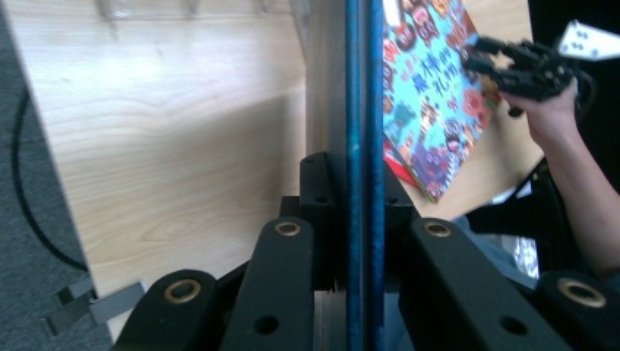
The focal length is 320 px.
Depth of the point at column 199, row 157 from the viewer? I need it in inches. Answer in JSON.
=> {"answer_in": 12.8}
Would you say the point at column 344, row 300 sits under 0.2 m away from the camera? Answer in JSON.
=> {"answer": true}
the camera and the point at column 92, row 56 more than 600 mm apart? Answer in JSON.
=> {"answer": false}
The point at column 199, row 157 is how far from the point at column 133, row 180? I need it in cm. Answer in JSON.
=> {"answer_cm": 6.4}
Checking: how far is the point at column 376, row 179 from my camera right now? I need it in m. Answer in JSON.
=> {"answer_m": 0.074}
